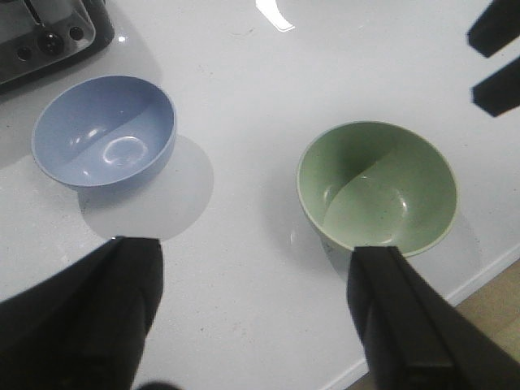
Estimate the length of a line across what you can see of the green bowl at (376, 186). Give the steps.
Actual span ≈ 13.0 cm
Edge pixels: (296, 179), (455, 195)
Span in the image = √((455 - 296)² + (195 - 179)²) = 160 px
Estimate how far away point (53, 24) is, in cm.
44.7
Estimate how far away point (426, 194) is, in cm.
35.9
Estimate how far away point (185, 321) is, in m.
0.337
